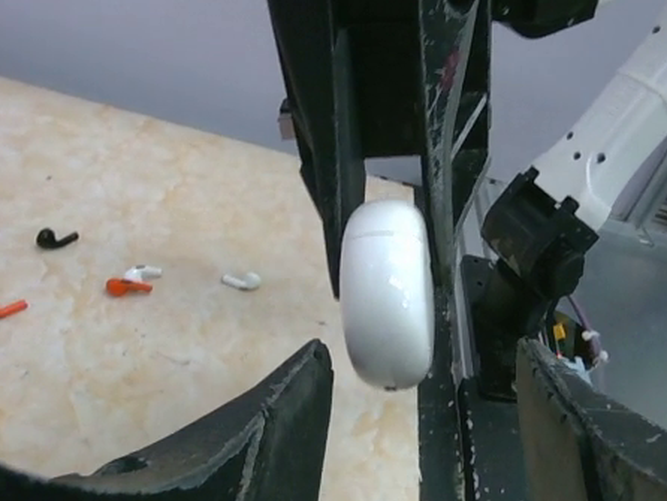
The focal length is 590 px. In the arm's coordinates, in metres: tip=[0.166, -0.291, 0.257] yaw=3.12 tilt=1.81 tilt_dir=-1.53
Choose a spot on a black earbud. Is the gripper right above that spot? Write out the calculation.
Black earbud: pixel (48, 241)
Where the gripper would land: (424, 354)
Error right in the image ≈ -0.259 m
Error up in the image ≈ 0.282 m
Image right, in the arm's axes = (cos(yaw), sin(yaw)) = (cos(3.12), sin(3.12)) = (-1.000, 0.022)
Image up, in the arm's axes = (-sin(yaw), cos(yaw)) = (-0.022, -1.000)
Move = error right × image right + error up × image up = -0.259 × (-1.000, 0.022) + 0.282 × (-0.022, -1.000) = (0.253, -0.288) m
Target = tip + move = (0.166, -0.291) + (0.253, -0.288) = (0.419, -0.579) m
Distance to move = √(0.253² + (-0.288)²) = 0.383 m
Lined up (within 0.02 m)? 0.383 ≥ 0.02, so no
